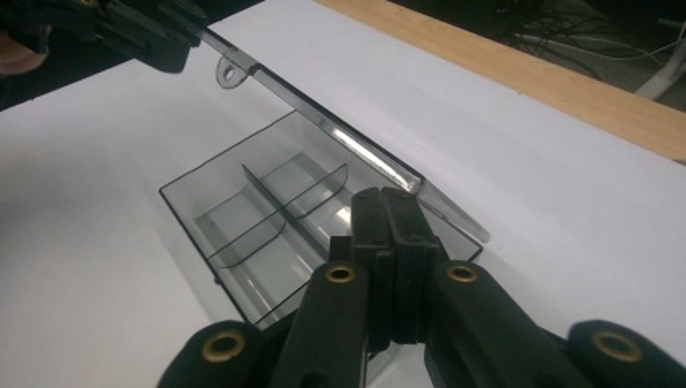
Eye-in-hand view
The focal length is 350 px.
1. I want to know how far the point at x=105, y=256 is from the camera.
1) 16.5 centimetres
2) 26.8 centimetres
3) 10.1 centimetres
4) 43.7 centimetres
2) 26.8 centimetres
2. How far is it from the point at x=568, y=41 over to the point at x=109, y=238?
1) 124.9 centimetres
2) 193.2 centimetres
2) 193.2 centimetres
3. Now find how far the point at x=89, y=118 is from the point at x=654, y=89.
1) 94.9 centimetres
2) 316.7 centimetres
3) 51.9 centimetres
4) 173.3 centimetres
4) 173.3 centimetres
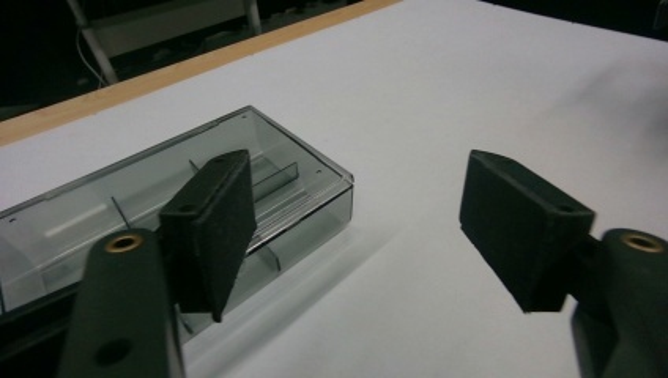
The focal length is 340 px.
4. I want to know how far the point at x=208, y=340 is from the camera.
1) 64.1 centimetres
2) 35.2 centimetres
3) 19.4 centimetres
4) 116.8 centimetres
3) 19.4 centimetres
5. How far is it from the point at x=208, y=340 over to the box near x=142, y=189?
1) 12.3 centimetres
2) 7.2 centimetres
1) 12.3 centimetres
6. Now find how far the point at x=348, y=303 is from the point at x=525, y=41.
1) 45.9 centimetres
2) 71.2 centimetres
3) 29.6 centimetres
4) 19.1 centimetres
1) 45.9 centimetres
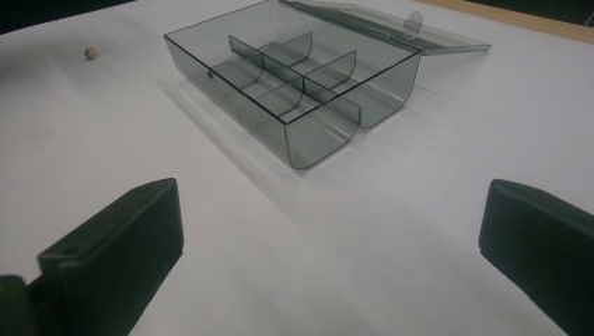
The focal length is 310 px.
7. I want to know how far the white tabletop near x=105, y=132 is from the camera.
1) 35.0 centimetres
2) 24.9 centimetres
2) 24.9 centimetres
8. How far is it from the point at x=524, y=217 over to the point at x=464, y=161?
1) 23.4 centimetres
2) 14.4 centimetres
2) 14.4 centimetres
9. Now find how far the white tabletop near x=105, y=132 is from the point at x=139, y=219.
1) 196.6 centimetres
2) 95.0 centimetres
3) 22.2 centimetres
4) 45.9 centimetres
3) 22.2 centimetres
